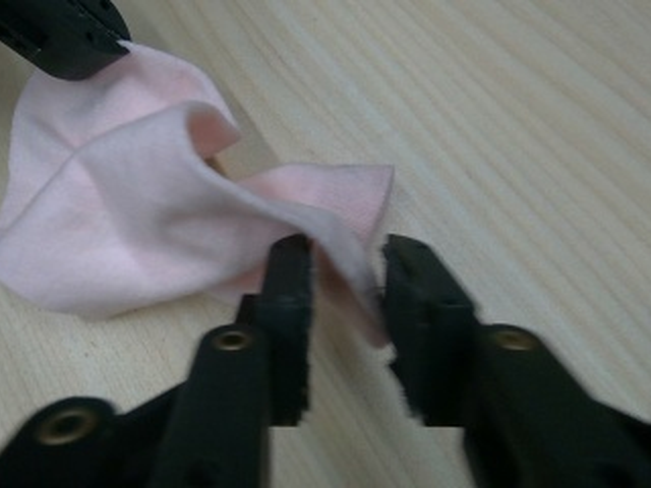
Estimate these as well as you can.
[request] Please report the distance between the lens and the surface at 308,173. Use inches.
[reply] Close to 4.6 inches.
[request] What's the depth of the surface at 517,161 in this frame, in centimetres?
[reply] The depth is 15.2 centimetres.
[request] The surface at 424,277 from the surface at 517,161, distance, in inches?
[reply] I get 3.5 inches.
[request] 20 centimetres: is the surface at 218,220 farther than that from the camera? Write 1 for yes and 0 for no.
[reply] 0
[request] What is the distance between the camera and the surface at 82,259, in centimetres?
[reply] Approximately 9.3 centimetres.
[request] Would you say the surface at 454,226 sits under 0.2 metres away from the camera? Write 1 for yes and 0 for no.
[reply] 1
